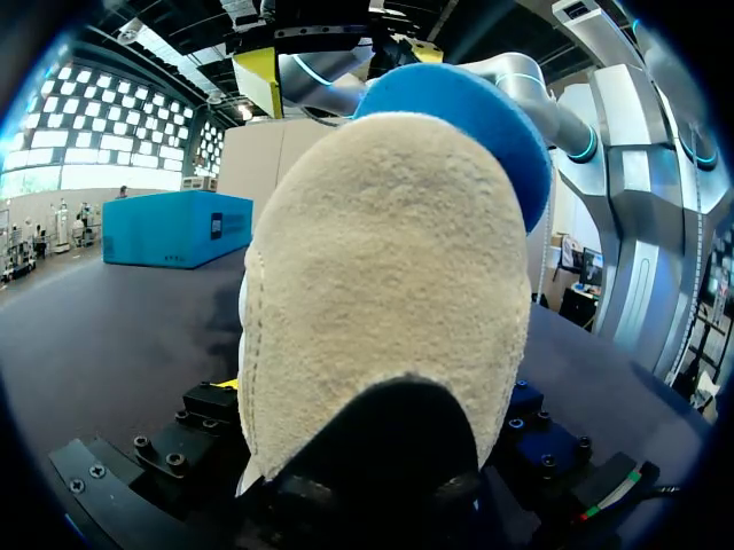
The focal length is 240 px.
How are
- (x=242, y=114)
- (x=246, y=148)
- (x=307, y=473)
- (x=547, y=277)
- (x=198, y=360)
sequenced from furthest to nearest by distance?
(x=242, y=114) > (x=547, y=277) > (x=246, y=148) > (x=198, y=360) > (x=307, y=473)

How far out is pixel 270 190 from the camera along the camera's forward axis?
222.7cm

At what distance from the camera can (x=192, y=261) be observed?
1.153ft

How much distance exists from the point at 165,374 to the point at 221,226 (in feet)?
1.433

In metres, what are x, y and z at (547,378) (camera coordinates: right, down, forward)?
(0.159, 0.085, 0.153)

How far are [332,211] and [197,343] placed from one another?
18.2cm

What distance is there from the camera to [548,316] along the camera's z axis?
31.5 cm

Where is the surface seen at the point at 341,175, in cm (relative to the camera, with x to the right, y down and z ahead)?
(-0.5, -2.1, 4.6)

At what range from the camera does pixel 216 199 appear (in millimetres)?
411

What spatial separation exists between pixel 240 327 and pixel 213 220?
1.108 feet

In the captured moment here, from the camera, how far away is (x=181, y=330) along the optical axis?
0.169 m

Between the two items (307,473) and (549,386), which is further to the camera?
(549,386)

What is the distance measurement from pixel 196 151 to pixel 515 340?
23.021 ft

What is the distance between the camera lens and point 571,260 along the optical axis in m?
2.070

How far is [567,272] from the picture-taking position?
6.904ft

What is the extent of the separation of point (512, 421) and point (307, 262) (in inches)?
3.12

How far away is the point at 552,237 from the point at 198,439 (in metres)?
3.418

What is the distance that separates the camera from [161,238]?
32.7 cm

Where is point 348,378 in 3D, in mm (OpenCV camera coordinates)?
(-3, 18, 42)

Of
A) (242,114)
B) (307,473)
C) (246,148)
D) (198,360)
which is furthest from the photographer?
(242,114)

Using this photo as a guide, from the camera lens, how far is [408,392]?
40 mm

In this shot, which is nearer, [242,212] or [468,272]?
[468,272]

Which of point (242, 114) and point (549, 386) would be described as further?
point (242, 114)
